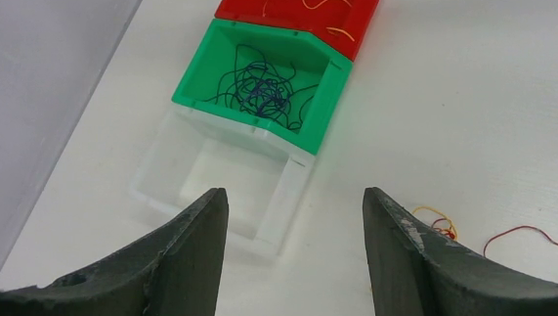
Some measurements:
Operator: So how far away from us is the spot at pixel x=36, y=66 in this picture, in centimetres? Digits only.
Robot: 62.8
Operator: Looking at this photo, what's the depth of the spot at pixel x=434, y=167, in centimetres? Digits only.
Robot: 44.0
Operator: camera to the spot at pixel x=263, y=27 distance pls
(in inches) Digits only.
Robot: 19.4
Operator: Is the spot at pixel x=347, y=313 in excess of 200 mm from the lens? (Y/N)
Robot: Y
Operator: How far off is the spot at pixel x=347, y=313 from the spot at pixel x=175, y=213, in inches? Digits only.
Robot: 8.1
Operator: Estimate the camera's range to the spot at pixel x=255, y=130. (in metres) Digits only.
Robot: 0.449
